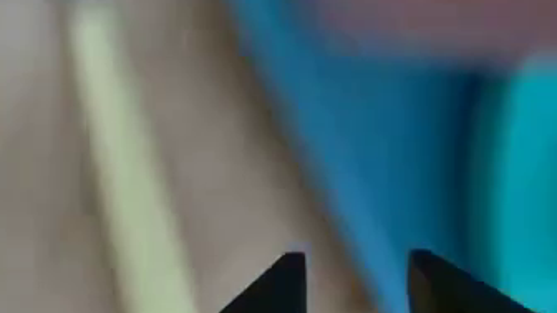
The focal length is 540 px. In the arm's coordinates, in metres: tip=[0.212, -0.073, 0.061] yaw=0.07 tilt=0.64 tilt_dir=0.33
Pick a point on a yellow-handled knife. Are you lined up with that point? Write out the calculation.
Yellow-handled knife: at (125, 186)
Where the gripper would land, going straight down: (198, 200)
Offset right in the image ≈ -0.022 m
Offset up in the image ≈ 0.008 m
Image right, in the arm's axes = (cos(yaw), sin(yaw)) = (cos(0.07), sin(0.07)) = (0.998, 0.070)
Image up, in the arm's axes = (-sin(yaw), cos(yaw)) = (-0.070, 0.998)
Move = offset right × image right + offset up × image up = -0.022 × (0.998, 0.070) + 0.008 × (-0.070, 0.998) = (-0.023, 0.006) m
New position = tip + move = (0.212, -0.073) + (-0.023, 0.006) = (0.189, -0.067) m
Length of the move = √((-0.023)² + 0.006²) = 0.024 m
Lined up (within 0.02 m)? 0.024 ≥ 0.02, so no
